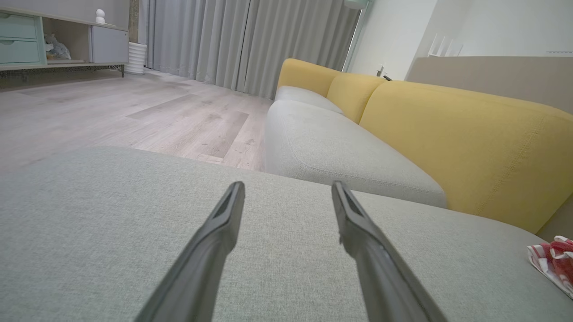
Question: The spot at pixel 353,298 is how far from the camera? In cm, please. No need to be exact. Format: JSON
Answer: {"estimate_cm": 20}

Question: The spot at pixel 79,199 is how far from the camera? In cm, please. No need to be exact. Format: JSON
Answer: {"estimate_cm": 23}

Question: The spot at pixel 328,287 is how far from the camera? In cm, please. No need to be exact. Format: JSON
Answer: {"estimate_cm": 21}

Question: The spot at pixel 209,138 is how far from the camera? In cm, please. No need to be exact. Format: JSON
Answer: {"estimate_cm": 143}

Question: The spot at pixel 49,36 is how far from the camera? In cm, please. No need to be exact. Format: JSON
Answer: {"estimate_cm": 160}

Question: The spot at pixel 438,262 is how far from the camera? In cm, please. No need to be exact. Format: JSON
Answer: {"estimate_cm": 28}

